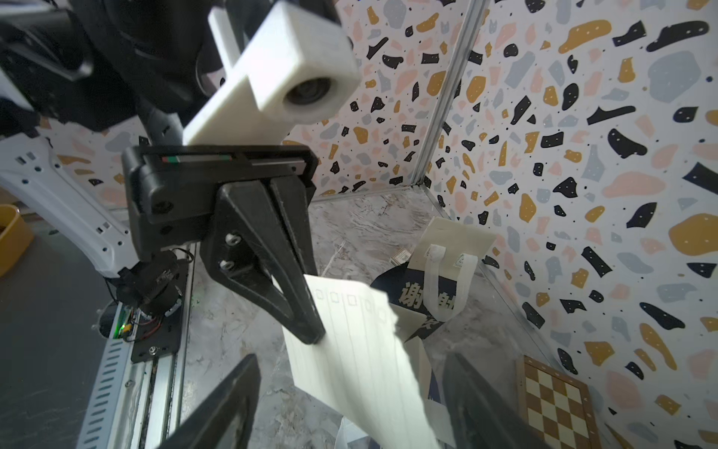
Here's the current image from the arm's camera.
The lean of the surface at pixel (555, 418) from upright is 88°.
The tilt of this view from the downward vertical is 45°.
